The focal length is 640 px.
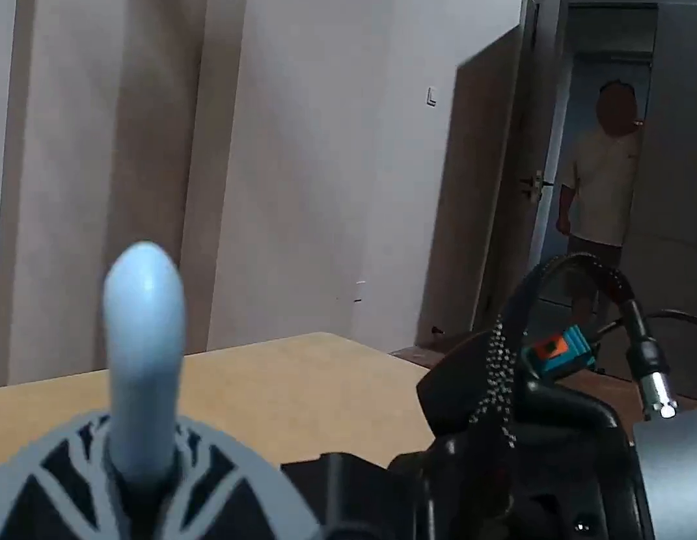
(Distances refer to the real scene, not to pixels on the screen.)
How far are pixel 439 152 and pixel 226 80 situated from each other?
191.4cm

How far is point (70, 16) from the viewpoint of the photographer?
1633 millimetres

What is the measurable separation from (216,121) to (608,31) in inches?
114.83

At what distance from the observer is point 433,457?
20.7 cm

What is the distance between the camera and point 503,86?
4.198 metres

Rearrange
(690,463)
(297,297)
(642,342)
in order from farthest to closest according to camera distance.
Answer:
(297,297) > (642,342) > (690,463)

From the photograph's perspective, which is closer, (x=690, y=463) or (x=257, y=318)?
(x=690, y=463)

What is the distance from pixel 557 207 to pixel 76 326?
3.275m

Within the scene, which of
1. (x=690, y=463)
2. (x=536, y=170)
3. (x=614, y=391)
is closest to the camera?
(x=690, y=463)

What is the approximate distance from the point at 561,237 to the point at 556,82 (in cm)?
93.7

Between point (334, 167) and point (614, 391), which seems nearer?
point (334, 167)

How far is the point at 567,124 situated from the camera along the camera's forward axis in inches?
167.43

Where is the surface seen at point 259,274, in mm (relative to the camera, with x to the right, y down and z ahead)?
(-289, 21, 2250)

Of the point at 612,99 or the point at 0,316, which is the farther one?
the point at 612,99

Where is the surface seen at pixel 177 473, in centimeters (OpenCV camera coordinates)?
(-2.5, 3.3, 9.9)

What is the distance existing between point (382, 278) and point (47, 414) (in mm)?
3018

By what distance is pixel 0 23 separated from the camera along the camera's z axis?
128.6 cm

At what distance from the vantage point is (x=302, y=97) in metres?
2.259

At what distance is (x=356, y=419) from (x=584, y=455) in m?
0.463

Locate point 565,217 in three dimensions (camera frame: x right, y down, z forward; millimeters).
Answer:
(1334, -313, 4188)

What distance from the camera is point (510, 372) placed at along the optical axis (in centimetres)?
16.1

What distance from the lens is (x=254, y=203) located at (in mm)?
2153

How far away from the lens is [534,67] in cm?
412.9
